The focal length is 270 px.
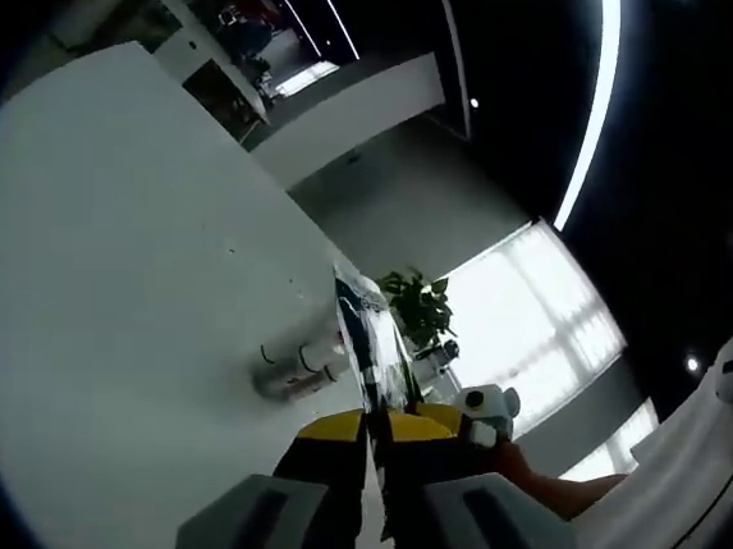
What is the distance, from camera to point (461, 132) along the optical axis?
9.943 ft

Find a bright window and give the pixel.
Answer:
[532,315]

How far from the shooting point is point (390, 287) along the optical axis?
118.2 cm

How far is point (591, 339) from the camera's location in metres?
1.94

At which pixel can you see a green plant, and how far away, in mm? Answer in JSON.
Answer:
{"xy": [421, 306], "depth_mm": 1094}

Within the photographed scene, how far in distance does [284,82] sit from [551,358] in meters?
6.52

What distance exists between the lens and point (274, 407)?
0.30 m

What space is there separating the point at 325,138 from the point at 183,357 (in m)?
2.73

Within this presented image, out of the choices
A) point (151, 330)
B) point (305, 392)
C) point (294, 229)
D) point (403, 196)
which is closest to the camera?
point (151, 330)

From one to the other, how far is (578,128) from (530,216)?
122.0 centimetres

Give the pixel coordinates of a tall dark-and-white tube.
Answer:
[357,328]

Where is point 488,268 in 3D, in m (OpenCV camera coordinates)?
(1.226, -0.073, 2.543)

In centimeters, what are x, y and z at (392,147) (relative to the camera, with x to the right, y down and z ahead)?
(33.7, -171.1, 336.0)

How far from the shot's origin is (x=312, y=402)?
1.280ft

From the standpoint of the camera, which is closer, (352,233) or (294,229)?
(294,229)

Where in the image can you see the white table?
(117, 283)

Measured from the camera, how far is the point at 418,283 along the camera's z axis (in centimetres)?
119.9

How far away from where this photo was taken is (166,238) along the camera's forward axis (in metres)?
0.28

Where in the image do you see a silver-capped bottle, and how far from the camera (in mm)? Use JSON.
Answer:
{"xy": [293, 370], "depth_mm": 284}

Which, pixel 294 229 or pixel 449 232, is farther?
pixel 449 232

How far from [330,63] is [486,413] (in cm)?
642.4

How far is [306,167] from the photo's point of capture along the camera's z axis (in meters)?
2.69
